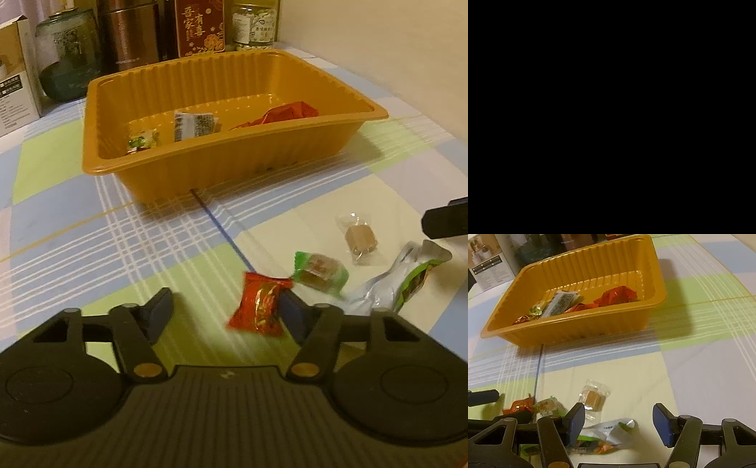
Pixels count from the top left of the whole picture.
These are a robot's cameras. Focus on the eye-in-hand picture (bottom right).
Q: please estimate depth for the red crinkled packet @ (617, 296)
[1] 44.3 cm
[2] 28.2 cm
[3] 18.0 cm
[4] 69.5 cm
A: [2]
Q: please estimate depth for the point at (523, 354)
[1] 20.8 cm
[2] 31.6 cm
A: [2]
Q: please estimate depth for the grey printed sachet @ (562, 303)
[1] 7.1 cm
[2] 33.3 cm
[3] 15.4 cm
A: [2]
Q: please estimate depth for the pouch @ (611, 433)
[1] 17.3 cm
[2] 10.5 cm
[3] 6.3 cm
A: [1]
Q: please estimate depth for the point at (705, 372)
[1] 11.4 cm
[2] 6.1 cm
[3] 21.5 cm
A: [3]
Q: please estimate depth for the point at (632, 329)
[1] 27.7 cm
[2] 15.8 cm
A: [1]
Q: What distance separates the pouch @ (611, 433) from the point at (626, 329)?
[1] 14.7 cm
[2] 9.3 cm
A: [1]
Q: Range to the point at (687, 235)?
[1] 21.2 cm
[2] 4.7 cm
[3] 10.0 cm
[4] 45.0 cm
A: [4]
